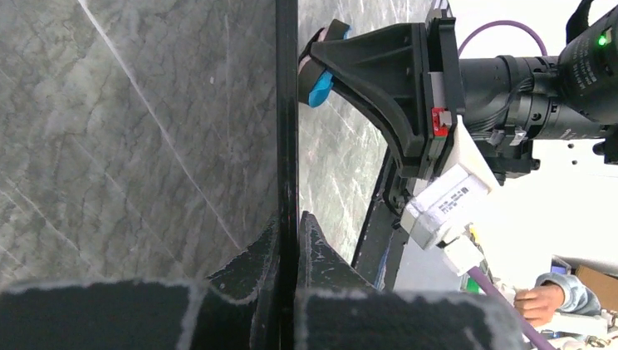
[request] What's the spatial distance between the surface at x=560, y=82 and the surface at x=156, y=3? In cm, please. Digits only.
[reply] 24.4
[request] So is the surface at x=560, y=82 further from the camera than 10 centimeters, would you say? Answer yes or no.
[reply] yes
[request] If I'm looking through this camera, how far away is the surface at x=378, y=203? In cm, please. Digits only.
[reply] 44.4
[request] Which is at a greater distance from the camera, the surface at x=22, y=41 or the surface at x=114, y=140?
[reply] surface at x=114, y=140
